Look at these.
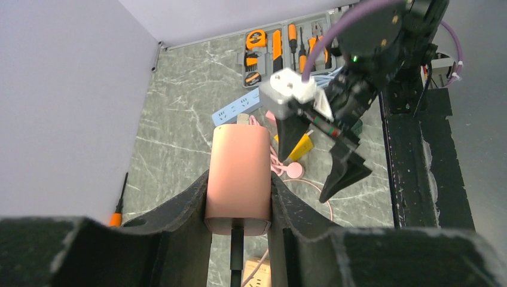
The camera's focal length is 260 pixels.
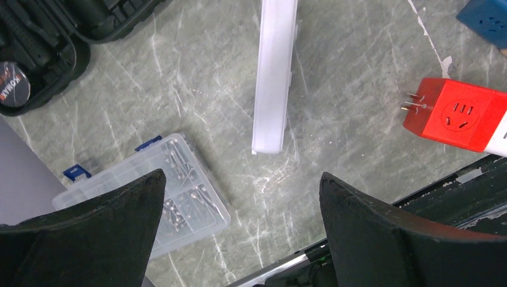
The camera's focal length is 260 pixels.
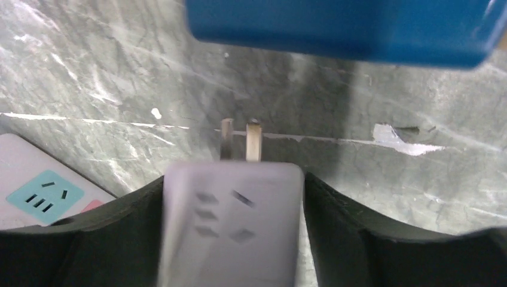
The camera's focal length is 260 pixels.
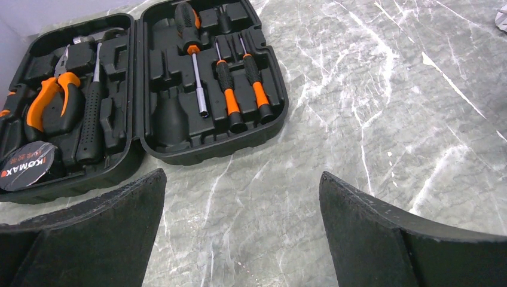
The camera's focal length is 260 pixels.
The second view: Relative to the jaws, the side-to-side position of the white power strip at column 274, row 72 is 25 millimeters right.
